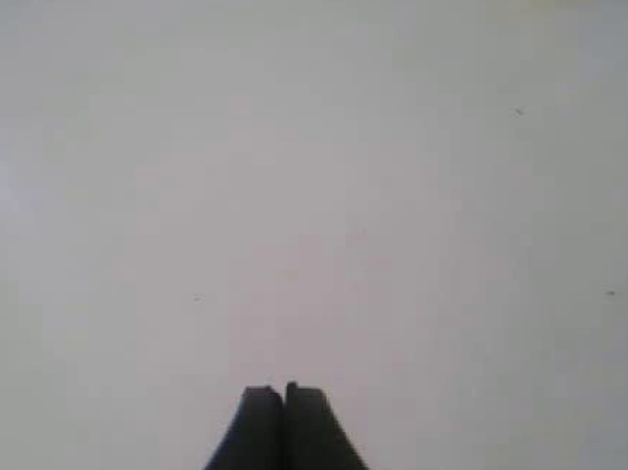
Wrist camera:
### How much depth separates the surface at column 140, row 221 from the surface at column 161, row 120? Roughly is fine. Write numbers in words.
eighty millimetres

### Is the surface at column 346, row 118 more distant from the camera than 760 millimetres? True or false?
false

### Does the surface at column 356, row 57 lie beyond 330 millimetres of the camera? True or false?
true

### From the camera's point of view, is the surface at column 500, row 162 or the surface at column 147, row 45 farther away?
the surface at column 147, row 45

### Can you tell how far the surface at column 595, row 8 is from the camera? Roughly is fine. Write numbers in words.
four hundred seventy-two millimetres

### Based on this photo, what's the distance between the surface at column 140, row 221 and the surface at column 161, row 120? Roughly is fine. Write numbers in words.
one hundred four millimetres

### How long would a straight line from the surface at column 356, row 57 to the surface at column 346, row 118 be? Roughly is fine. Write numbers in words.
seventy-six millimetres

